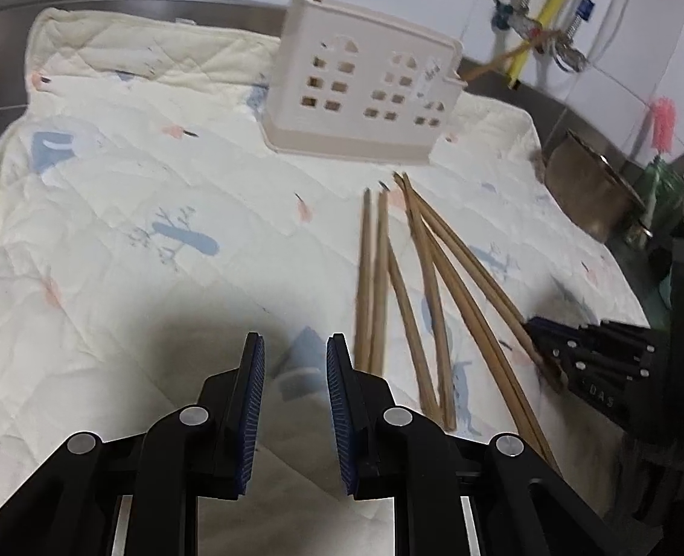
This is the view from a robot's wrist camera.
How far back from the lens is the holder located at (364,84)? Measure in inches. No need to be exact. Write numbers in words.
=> Twelve inches.
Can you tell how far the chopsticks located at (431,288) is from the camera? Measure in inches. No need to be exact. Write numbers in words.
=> Ten inches.
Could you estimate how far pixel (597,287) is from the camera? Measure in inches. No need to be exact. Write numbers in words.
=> Fourteen inches.
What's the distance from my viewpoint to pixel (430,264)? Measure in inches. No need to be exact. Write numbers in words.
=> Eleven inches.
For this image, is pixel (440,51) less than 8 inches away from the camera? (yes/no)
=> No.
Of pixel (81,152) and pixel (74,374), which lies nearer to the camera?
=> Pixel (74,374).
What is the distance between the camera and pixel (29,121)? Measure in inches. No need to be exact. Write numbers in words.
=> Nine inches.
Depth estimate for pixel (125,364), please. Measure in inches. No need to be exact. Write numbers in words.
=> Six inches.
